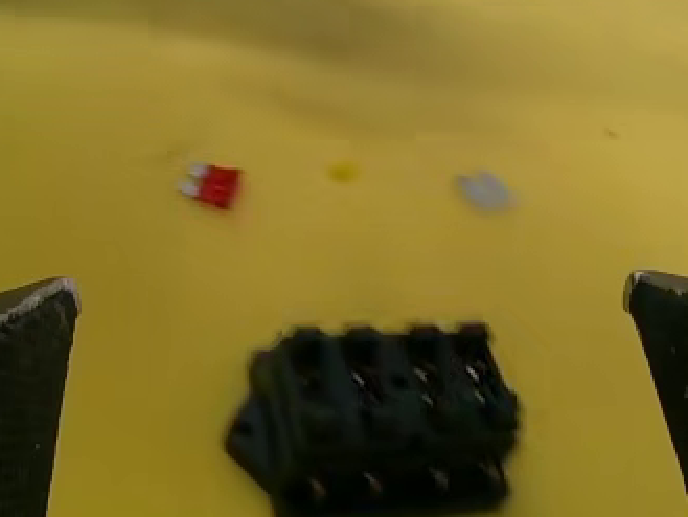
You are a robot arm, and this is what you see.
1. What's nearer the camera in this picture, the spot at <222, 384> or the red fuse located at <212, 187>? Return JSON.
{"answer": "spot at <222, 384>"}
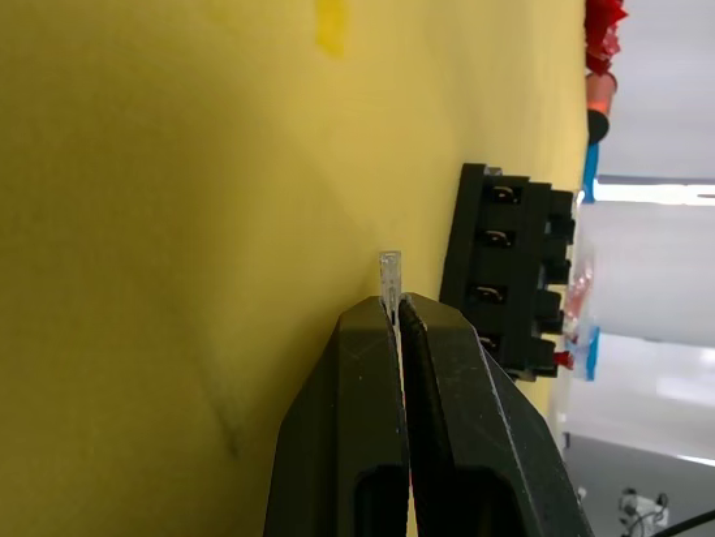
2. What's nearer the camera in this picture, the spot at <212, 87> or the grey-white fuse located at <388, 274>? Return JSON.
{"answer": "spot at <212, 87>"}
